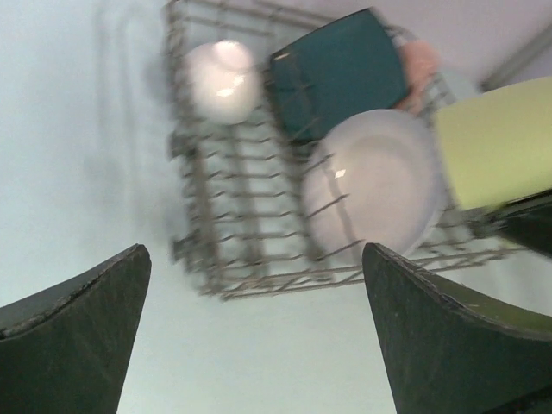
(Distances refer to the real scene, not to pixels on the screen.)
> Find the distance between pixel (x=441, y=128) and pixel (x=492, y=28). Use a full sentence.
The real-world distance between pixel (x=441, y=128) and pixel (x=492, y=28) is approximately 69.7 centimetres.
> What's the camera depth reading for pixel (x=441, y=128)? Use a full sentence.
From the look of it, pixel (x=441, y=128) is 26.6 centimetres from the camera.
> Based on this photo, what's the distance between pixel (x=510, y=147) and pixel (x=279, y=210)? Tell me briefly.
The distance separating pixel (x=510, y=147) and pixel (x=279, y=210) is roughly 28.5 centimetres.
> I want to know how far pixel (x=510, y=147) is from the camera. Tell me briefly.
Pixel (x=510, y=147) has a depth from the camera of 24.1 centimetres.
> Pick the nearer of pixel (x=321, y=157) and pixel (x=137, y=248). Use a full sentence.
Of pixel (x=321, y=157) and pixel (x=137, y=248), the shallower in depth is pixel (x=137, y=248).
